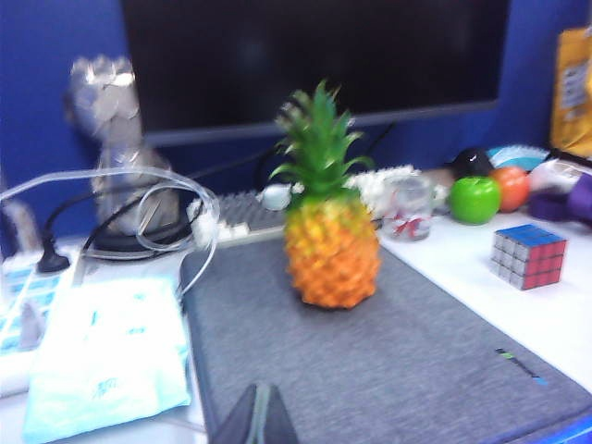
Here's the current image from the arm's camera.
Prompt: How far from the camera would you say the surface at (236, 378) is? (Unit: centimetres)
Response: About 35.1 centimetres

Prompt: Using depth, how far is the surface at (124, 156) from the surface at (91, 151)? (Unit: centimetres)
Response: About 10.7 centimetres

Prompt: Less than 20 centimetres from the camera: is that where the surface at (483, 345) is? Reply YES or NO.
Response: NO

